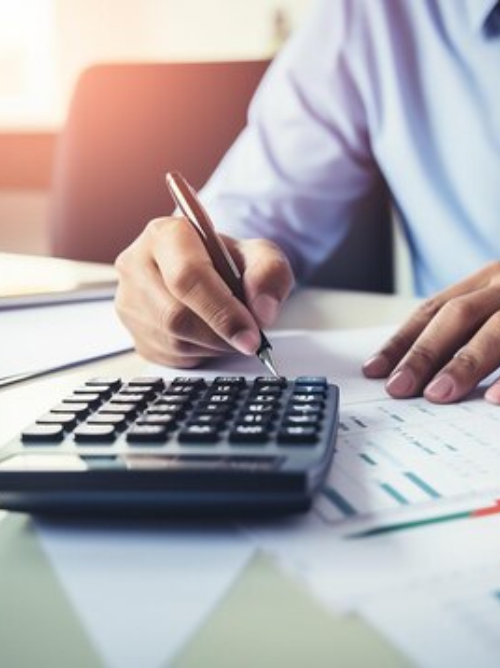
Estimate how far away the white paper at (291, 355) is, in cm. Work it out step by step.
Opposite edges: (148, 370), (368, 359)
Actual size ≈ 16.3 cm
Size in the image = √((368 − 148)² + (370 − 359)²) = 220 px
Focal length ≈ 820 px
Distance from the camera = focal length × actual size ÷ size in the image = 820 × 16.3 ÷ 220 = 60.8 cm
